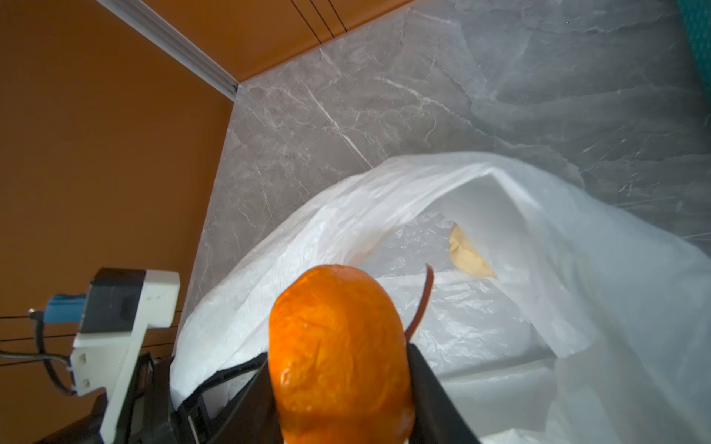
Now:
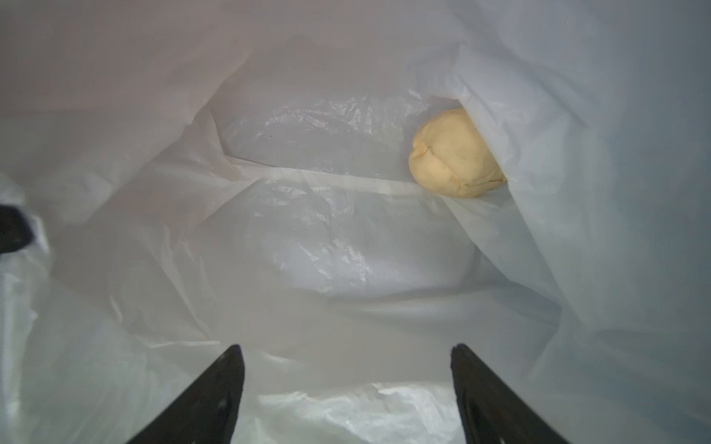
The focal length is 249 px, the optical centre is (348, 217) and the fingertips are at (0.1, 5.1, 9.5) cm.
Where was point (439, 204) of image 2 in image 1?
[487, 285]
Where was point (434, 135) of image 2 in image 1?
[460, 234]
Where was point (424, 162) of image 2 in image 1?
[459, 254]
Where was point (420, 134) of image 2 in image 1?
[452, 234]
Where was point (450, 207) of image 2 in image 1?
[497, 285]
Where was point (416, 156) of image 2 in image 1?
[453, 250]
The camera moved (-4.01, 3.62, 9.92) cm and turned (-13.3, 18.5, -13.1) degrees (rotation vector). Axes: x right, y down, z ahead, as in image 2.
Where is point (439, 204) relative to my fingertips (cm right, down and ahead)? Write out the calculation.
Same point in image 1: (487, 285)
Lens distortion: small
Corrected for the turn = (487, 285) rotated by (13.3, -18.5, 13.1) degrees = (382, 239)
Shift in x = 382 - 439 = -57 px
Pixels from centre = 382 - 348 = 34 px
Depth = (focal length * move right - pixels from centre * move ahead) / shift = (249 * (-4.01) - 34 * 9.92) / (-57) = (-998.49 - 337.28) / (-57) = -1335.77 / (-57) = 23.4 cm
Right of the camera = (x - centre x) * depth / focal length = (439 - 348) * 23.4 / 249 = 8.6 cm
Down from the camera = (y - centre y) * depth / focal length = (204 - 217) * 23.4 / 249 = -1.2 cm
From the fingertips = (right, down, depth) - fingertips = (8.6, -1.2, 23.4) - (0.1, 5.1, 9.5) = (8.5, -6.3, 13.9) cm
If I closed now, would that point be between the fingertips? no
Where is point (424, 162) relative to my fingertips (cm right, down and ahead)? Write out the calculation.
Same point in image 1: (459, 254)
Lens distortion: small
Corrected for the turn = (459, 254) rotated by (13.3, -18.5, 13.1) degrees = (368, 209)
Shift in x = 368 - 424 = -56 px
Pixels from centre = 368 - 348 = 20 px
Depth = (focal length * move right - pixels from centre * move ahead) / shift = (249 * (-4.01) - 20 * 9.92) / (-56) = (-998.49 - 198.4) / (-56) = -1196.89 / (-56) = 21.4 cm
Right of the camera ~ 6.5 cm
Down from the camera ~ -4.4 cm
From the fingertips = (right, down, depth) - fingertips = (6.5, -4.4, 21.4) - (0.1, 5.1, 9.5) = (6.4, -9.5, 11.9) cm
If I closed now, would that point be between the fingertips? no
